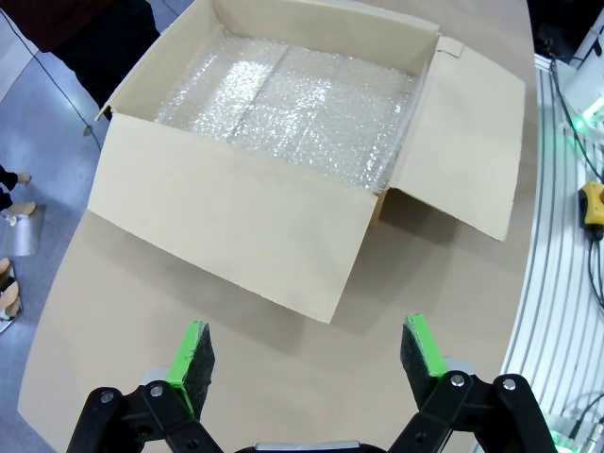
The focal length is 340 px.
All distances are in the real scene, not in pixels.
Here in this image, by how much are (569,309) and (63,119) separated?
2638mm

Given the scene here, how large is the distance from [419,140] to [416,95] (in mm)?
80

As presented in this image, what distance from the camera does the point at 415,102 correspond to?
346mm

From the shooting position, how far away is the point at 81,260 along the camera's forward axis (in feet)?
1.365

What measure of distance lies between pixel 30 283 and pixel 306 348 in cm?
187.7

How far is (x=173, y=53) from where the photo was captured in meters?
0.442

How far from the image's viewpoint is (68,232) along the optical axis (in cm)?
154.5

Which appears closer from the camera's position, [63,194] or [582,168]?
[582,168]

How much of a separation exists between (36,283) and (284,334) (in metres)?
1.814

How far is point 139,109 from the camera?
430mm

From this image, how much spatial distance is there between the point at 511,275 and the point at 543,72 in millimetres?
633

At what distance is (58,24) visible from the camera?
1.906ft

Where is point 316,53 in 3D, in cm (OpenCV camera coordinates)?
(2.4, -27.9, 48.4)

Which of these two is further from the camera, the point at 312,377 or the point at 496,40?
the point at 496,40

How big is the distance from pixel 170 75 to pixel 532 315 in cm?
69.2

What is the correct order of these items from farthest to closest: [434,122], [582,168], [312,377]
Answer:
[582,168], [312,377], [434,122]

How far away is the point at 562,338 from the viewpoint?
17.57 inches

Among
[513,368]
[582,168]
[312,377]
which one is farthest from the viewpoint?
[582,168]

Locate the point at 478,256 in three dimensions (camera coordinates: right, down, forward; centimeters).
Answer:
(20.9, 2.9, 36.8)

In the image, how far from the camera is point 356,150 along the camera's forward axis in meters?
0.422

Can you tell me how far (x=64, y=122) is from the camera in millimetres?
1813

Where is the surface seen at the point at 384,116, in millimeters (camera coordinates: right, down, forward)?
(112, -155, 434)
